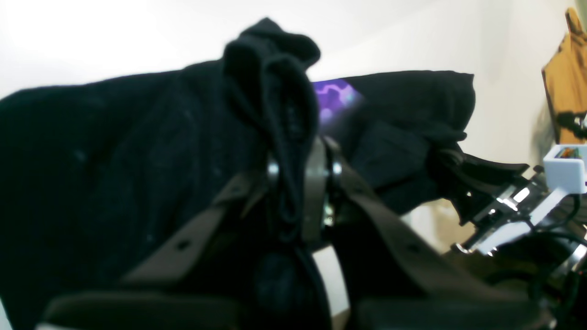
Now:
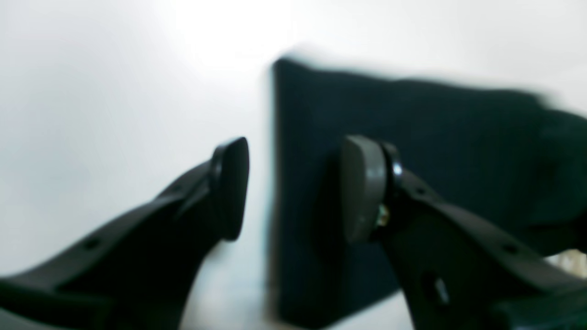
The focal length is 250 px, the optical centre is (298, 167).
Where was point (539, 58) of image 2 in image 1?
[339, 30]
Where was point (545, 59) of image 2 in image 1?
[347, 29]
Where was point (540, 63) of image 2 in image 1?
[341, 34]
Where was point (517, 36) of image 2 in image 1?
[305, 14]
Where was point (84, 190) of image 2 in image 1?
out of view
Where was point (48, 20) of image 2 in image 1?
out of view
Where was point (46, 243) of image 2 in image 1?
out of view
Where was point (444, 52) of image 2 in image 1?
[212, 48]
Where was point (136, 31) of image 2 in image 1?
out of view
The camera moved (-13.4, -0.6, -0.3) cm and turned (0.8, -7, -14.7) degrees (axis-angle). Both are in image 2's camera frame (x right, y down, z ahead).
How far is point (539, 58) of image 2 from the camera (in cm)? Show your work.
Match in image 1: (339, 30)
Lens distortion: too large to triangulate
Estimated depth ≈ 23.8 cm
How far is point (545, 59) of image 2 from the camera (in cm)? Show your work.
Match in image 1: (347, 29)
Lens distortion: too large to triangulate
Estimated depth ≈ 24.1 cm
